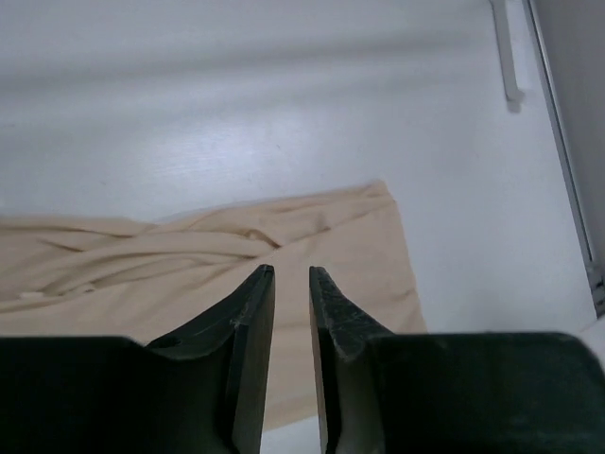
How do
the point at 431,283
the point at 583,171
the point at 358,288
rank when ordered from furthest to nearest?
the point at 583,171 → the point at 431,283 → the point at 358,288

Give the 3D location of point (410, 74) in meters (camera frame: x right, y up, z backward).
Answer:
(0.138, 0.206, -0.480)

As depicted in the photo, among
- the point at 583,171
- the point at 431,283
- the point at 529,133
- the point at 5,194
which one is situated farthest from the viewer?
the point at 583,171

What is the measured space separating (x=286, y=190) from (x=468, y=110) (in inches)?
11.98

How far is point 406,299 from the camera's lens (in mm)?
445

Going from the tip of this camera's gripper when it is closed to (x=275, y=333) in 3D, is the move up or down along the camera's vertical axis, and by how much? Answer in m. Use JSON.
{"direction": "down", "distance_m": 0.084}

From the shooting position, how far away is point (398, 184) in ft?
1.499

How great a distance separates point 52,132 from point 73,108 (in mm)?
28

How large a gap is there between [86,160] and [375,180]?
30.3 centimetres

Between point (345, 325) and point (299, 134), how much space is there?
0.348 meters

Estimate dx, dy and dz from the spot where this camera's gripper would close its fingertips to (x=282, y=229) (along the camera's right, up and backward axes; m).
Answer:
(-0.018, 0.019, -0.229)

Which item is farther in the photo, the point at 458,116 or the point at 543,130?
the point at 543,130

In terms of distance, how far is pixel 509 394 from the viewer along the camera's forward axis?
0.031 meters

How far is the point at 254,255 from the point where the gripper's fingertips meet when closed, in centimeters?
21.9

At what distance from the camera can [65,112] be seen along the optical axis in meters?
0.319

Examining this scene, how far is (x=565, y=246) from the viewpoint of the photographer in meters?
0.581

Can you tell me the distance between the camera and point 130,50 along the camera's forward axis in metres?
0.345

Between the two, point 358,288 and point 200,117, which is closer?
point 200,117

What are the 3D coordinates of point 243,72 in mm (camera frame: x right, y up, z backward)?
(-65, 168, -388)

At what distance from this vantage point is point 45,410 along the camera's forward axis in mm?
30

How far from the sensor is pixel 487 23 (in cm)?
54.7

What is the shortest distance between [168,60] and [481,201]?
1.404 ft

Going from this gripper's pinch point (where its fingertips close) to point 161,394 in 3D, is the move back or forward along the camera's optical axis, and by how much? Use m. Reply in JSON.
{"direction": "back", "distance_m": 0.102}

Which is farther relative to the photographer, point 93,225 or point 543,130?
point 543,130

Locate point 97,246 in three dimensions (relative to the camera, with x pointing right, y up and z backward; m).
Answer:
(-0.180, -0.012, -0.319)

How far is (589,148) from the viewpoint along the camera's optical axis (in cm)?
61.6
